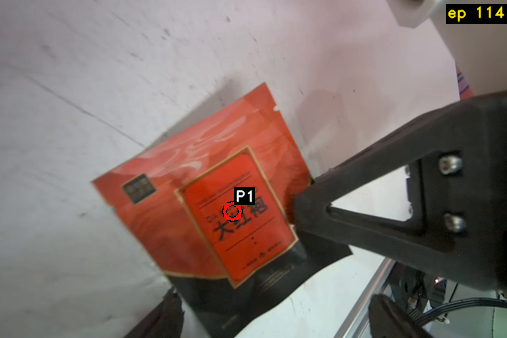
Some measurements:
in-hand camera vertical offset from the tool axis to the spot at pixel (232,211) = 1.2 in up
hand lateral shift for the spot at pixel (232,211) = 0.8 in to the left
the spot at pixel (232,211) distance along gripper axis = 0.9 in
